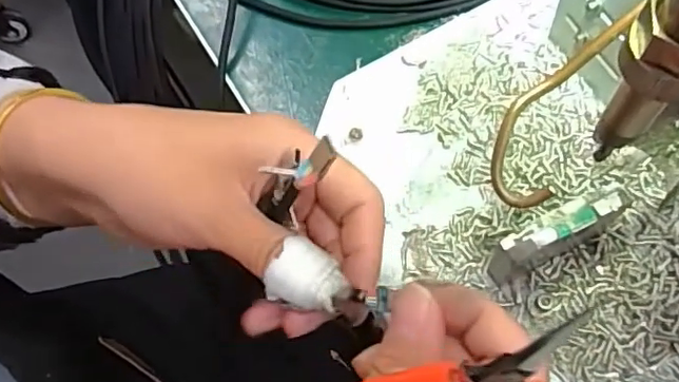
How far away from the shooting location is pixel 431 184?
0.863 feet

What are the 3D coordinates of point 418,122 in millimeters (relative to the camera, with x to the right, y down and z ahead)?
(37, -31, 275)

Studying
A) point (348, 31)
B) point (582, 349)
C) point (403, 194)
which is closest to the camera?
point (582, 349)

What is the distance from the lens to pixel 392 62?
29.0 cm

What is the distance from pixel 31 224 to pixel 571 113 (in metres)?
0.241

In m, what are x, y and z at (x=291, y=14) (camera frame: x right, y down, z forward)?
(-0.025, -0.092, 0.322)

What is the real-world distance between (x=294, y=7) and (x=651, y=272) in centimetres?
21.8

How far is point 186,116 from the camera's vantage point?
0.687 ft

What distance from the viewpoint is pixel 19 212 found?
0.818 feet

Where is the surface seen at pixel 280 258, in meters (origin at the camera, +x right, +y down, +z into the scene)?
(-0.020, 0.023, 0.201)

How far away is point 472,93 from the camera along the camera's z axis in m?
0.277

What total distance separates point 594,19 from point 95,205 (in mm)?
208

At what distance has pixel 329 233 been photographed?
8.74 inches

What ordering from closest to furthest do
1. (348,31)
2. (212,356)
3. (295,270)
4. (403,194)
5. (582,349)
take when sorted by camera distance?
(295,270) → (582,349) → (403,194) → (348,31) → (212,356)

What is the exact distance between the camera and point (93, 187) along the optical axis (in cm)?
20.2

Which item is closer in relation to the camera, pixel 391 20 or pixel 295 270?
pixel 295 270

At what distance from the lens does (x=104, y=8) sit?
38.2 centimetres

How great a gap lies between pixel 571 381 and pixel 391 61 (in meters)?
0.166

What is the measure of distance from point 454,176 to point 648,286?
9.2cm

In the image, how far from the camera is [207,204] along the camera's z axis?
0.196 meters

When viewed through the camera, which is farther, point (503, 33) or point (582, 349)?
point (503, 33)

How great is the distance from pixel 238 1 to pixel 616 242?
0.740 feet
